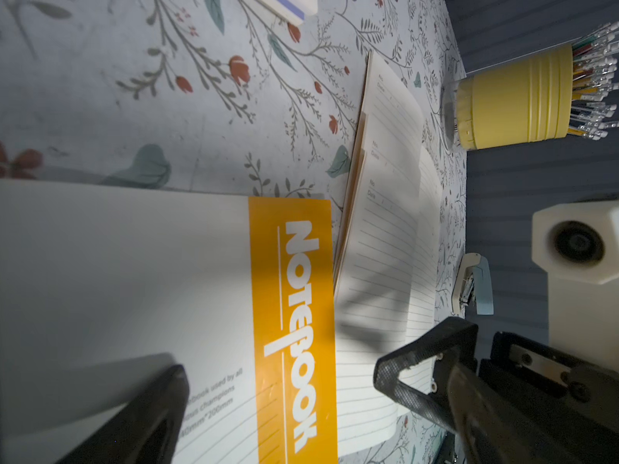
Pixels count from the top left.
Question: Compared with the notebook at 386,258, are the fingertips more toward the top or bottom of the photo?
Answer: bottom

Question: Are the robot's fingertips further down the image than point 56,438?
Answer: no

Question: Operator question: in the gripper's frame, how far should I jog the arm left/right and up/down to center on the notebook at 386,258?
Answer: 6.0 cm to the right, then 3.5 cm down

